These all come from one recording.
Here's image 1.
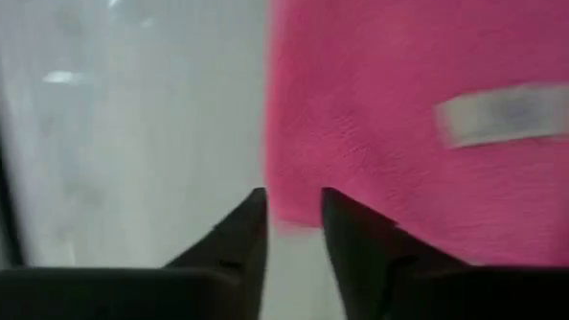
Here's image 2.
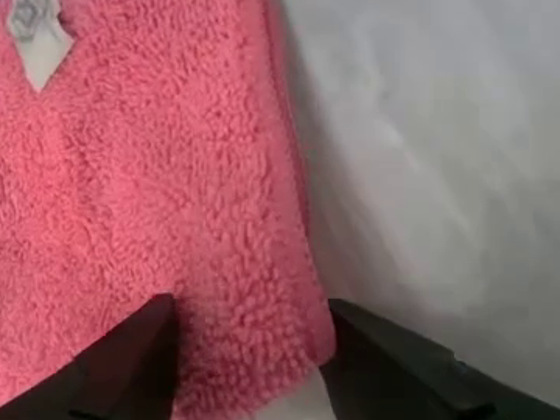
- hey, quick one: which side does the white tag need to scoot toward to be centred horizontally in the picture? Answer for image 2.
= right
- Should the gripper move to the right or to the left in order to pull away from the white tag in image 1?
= left
